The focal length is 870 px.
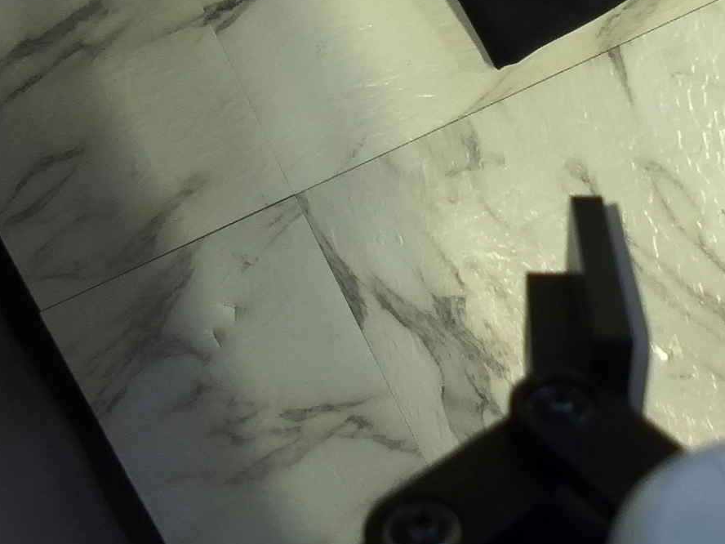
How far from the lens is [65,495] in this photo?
512mm

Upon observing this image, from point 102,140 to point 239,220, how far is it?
81 millimetres

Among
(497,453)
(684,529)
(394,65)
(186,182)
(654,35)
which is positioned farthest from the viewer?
(186,182)

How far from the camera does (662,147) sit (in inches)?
16.75

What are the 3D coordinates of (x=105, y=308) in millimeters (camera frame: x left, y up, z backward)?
(134, -19, -501)

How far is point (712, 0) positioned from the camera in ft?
1.337

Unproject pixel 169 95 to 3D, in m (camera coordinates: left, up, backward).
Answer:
(0.096, 0.090, -0.472)

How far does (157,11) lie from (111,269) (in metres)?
0.136

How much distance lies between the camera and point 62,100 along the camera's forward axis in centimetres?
48.4

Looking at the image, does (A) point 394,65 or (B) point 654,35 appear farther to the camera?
(A) point 394,65

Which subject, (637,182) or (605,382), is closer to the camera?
(605,382)

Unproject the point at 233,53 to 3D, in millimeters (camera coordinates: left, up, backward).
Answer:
(63, 110, -462)

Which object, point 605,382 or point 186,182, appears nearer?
point 605,382

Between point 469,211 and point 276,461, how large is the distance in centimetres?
17.1

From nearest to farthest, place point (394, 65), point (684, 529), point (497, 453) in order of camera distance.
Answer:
point (684, 529), point (497, 453), point (394, 65)

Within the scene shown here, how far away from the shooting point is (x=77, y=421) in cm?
52.0

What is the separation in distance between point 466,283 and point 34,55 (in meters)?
0.249

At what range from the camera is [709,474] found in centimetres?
7.6

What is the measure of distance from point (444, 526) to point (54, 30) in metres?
0.442

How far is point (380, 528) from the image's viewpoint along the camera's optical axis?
0.099 metres

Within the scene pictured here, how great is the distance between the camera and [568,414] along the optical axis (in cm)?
10.3

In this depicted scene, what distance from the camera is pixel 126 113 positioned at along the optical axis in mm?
479

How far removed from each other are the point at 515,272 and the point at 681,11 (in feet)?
0.499
